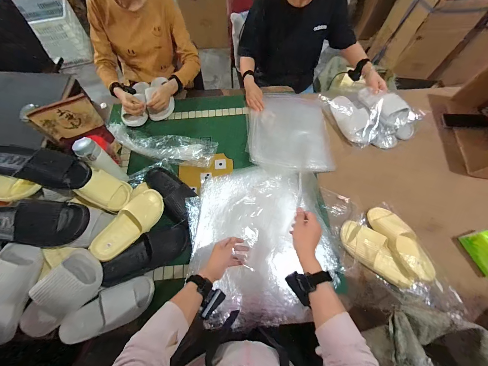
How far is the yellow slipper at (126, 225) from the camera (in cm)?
65.4
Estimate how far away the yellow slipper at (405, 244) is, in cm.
67.9
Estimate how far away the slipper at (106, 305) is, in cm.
59.9
